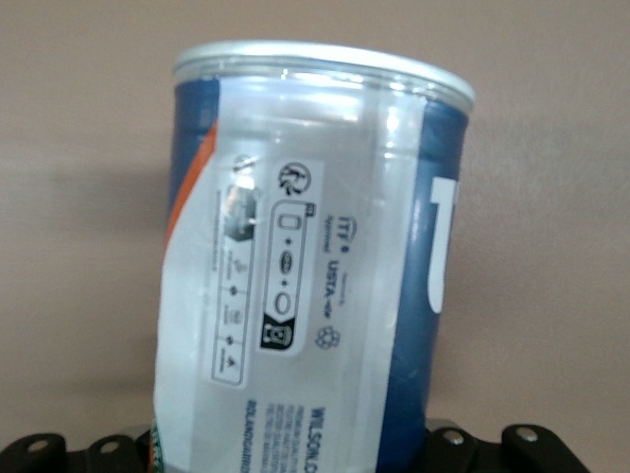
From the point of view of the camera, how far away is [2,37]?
18.5 cm

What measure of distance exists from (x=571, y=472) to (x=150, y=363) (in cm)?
17.6

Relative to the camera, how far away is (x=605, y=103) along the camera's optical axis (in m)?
0.164

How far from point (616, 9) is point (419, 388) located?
17.0cm

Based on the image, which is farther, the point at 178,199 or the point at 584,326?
the point at 584,326

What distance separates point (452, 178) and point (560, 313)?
0.408 feet

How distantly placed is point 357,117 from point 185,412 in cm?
6.8

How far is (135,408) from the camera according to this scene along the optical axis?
20.2 centimetres

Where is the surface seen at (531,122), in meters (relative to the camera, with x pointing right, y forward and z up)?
(0.090, 0.167, 0.047)

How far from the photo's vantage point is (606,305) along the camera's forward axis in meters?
0.173

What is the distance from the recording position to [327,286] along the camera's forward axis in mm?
78

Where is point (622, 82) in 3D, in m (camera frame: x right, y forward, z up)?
(0.123, 0.162, 0.062)

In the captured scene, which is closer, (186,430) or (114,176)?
(186,430)

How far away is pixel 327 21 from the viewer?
0.170 m

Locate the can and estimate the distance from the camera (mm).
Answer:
(308, 280), 78 mm

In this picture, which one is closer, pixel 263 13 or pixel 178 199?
pixel 178 199

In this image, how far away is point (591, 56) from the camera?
0.162m

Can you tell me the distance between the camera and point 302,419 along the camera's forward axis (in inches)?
3.11
